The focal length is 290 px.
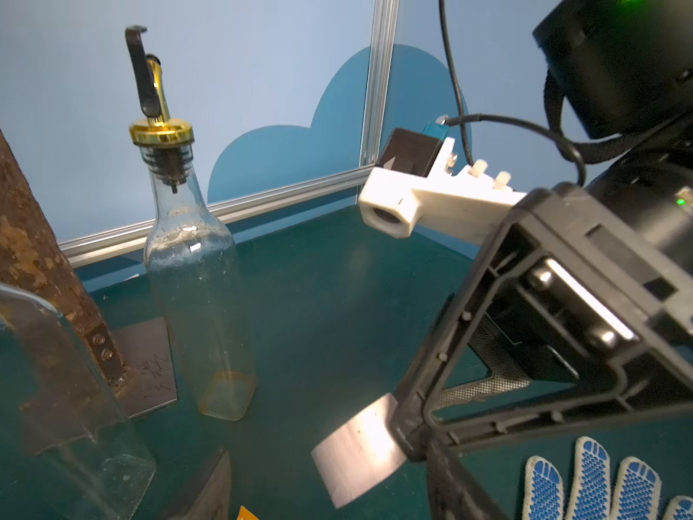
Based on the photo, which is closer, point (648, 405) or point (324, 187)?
point (648, 405)

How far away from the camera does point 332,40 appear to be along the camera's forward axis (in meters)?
0.582

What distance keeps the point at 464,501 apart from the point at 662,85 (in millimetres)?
156

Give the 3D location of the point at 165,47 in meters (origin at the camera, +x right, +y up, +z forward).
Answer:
(-0.253, 0.274, 0.411)

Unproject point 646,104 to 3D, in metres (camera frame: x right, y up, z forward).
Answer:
(0.117, 0.057, 0.128)

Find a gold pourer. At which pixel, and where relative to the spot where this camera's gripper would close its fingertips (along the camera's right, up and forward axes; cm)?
[163, 134], offset (-10.0, 12.5, 7.5)

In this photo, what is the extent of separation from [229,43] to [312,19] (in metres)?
0.163

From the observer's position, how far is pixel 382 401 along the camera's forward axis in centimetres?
10.7

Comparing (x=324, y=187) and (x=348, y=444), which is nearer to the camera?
(x=348, y=444)

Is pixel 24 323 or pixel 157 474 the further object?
pixel 157 474

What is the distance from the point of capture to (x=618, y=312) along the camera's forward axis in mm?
80

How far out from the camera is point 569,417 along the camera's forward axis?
0.297 ft

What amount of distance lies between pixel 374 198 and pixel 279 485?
25.1cm

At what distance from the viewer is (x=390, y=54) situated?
643 millimetres

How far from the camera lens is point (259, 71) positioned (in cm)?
51.1

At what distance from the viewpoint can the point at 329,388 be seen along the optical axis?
0.329 meters

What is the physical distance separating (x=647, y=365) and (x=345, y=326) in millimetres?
345

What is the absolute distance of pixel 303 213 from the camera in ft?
2.192
